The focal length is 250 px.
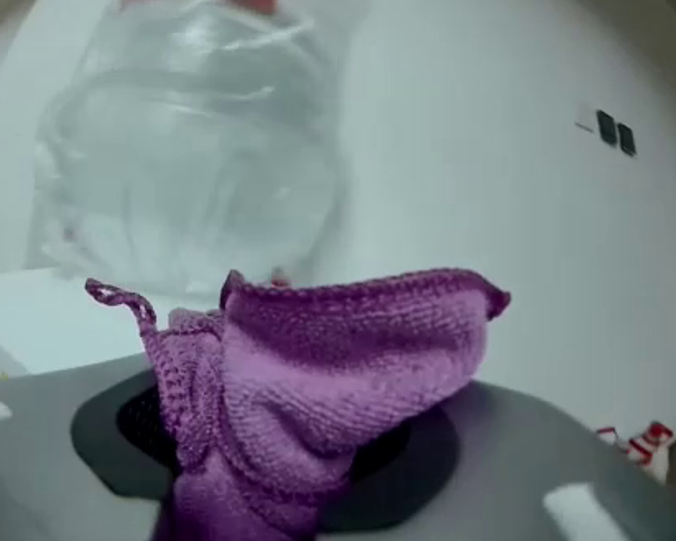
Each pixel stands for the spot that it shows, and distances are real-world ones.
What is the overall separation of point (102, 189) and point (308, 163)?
12.8cm

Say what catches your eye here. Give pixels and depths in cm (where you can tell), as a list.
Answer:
- bottle (188, 122)
- cloth (313, 369): 7.4 cm

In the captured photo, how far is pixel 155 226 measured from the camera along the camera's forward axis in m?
0.108

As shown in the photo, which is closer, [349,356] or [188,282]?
[349,356]

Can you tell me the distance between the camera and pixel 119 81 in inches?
2.69

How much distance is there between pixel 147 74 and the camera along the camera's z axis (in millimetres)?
73

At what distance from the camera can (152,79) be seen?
0.075 meters

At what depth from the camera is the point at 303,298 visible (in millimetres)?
71

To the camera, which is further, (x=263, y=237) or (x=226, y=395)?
(x=263, y=237)

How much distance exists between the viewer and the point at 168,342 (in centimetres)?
7.1

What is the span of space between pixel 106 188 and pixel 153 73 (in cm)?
6.9

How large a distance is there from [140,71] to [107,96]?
2.3 cm

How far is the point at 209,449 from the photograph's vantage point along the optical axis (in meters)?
0.067

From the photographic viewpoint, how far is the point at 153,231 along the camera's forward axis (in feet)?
0.357

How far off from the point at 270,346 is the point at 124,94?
13.7cm

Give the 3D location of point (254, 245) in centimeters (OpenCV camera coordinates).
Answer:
(-5.2, -1.5, 14.8)

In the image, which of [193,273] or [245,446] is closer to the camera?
[245,446]

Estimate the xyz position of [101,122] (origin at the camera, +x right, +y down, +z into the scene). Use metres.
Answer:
(-0.119, -0.074, 0.074)
